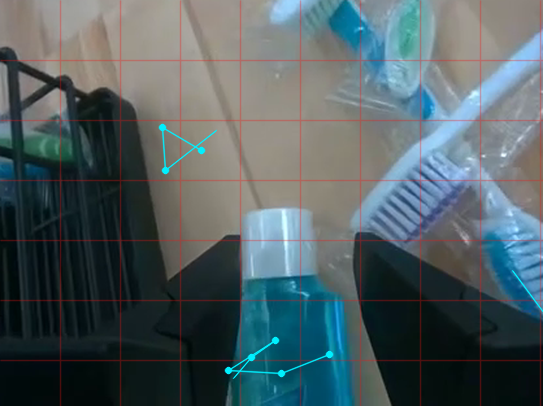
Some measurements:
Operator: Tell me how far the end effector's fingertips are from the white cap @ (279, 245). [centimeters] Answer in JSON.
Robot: {"estimate_cm": 0.7}
